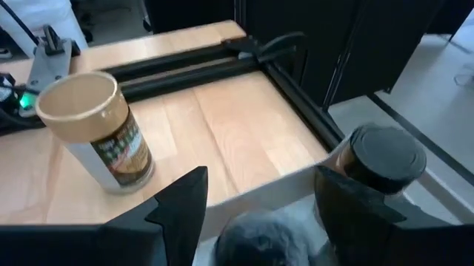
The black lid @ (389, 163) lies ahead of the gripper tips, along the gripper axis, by 3 cm.
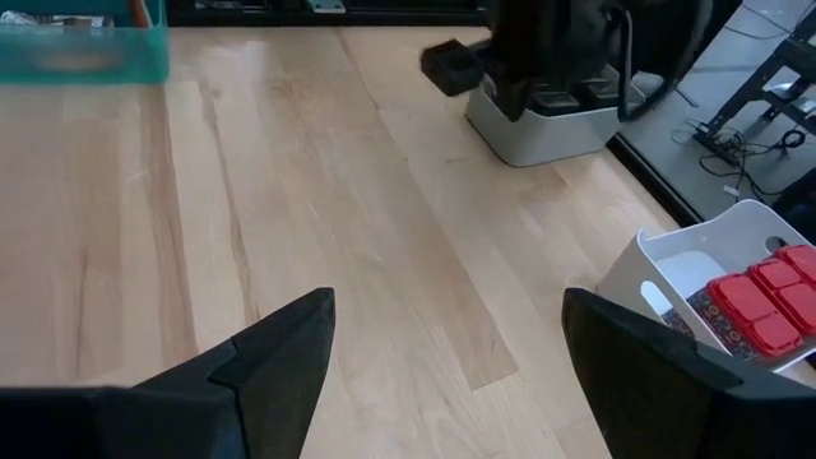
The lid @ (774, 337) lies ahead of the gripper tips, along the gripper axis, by 17 cm.
